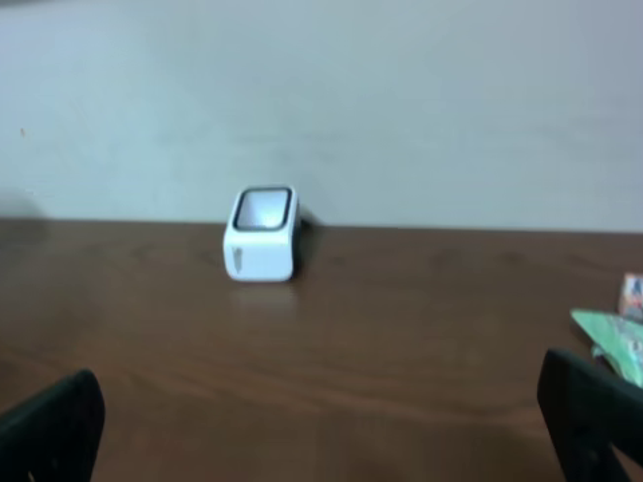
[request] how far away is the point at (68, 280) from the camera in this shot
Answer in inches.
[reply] 23.2 inches.
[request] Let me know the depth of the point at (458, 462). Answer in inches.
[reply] 12.7 inches.
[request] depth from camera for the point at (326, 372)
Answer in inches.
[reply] 16.0 inches.
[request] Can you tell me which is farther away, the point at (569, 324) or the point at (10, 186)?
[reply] The point at (10, 186).
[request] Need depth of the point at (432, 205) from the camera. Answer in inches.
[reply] 24.3 inches.
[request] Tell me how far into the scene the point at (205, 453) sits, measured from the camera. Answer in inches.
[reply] 13.4 inches.
